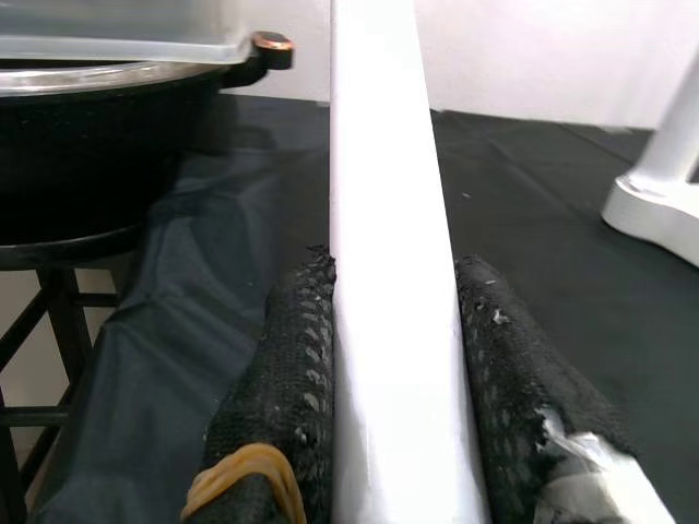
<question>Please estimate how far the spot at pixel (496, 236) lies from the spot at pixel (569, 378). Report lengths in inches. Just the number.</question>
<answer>12.3</answer>
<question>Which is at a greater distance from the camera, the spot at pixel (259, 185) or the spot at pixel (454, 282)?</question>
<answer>spot at pixel (259, 185)</answer>
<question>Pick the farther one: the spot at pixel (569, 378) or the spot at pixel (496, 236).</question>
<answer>spot at pixel (496, 236)</answer>
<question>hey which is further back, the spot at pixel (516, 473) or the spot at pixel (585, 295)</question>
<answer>spot at pixel (585, 295)</answer>
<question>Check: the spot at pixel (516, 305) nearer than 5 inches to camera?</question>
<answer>yes</answer>
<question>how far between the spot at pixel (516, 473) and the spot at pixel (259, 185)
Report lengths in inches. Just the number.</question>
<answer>12.9</answer>
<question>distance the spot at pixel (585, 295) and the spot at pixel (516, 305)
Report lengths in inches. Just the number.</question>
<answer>10.3</answer>
